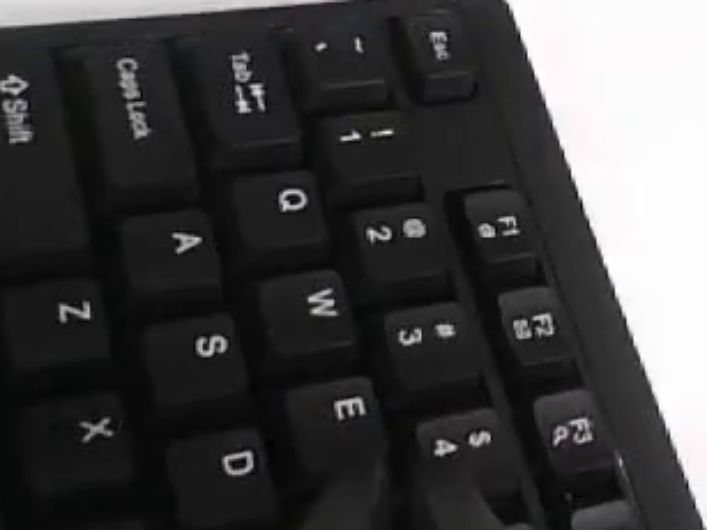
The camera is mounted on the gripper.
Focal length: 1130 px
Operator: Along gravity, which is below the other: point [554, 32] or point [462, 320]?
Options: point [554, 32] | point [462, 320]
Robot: point [554, 32]
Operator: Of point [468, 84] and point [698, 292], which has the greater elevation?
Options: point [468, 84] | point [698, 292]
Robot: point [468, 84]
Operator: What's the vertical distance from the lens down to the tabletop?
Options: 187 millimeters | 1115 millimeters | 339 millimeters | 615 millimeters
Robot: 187 millimeters
